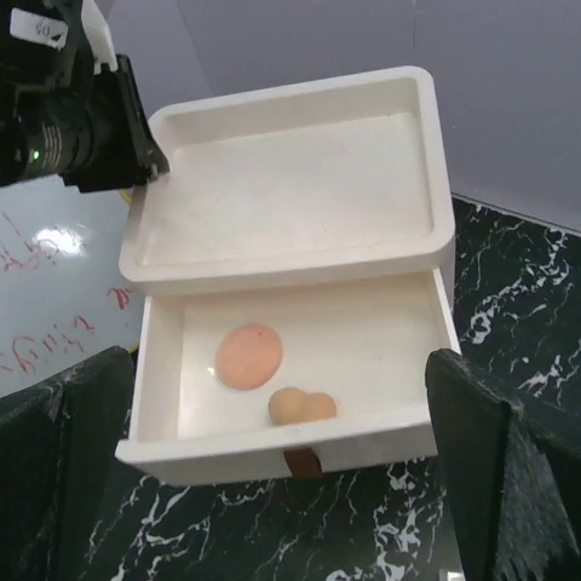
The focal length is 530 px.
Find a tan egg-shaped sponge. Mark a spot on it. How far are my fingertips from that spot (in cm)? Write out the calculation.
Where the fingertips would meet: pixel (275, 358), depth: about 14.9 cm
Tan egg-shaped sponge: pixel (300, 406), depth: about 39.5 cm
Forward = object depth - fingertip depth = 39.5 - 14.9 = 24.6 cm
Right of the fingertips: about 0.6 cm
Down from the fingertips: about 6.5 cm
Total distance = sqrt(forward^2 + right^2 + down^2) = sqrt(24.6^2 + 0.6^2 + 6.5^2) = 25.5 cm
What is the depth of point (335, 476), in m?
0.549
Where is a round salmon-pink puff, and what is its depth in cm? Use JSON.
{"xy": [249, 354], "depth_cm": 45.2}
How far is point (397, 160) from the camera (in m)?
0.443
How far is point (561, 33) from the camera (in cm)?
51.6
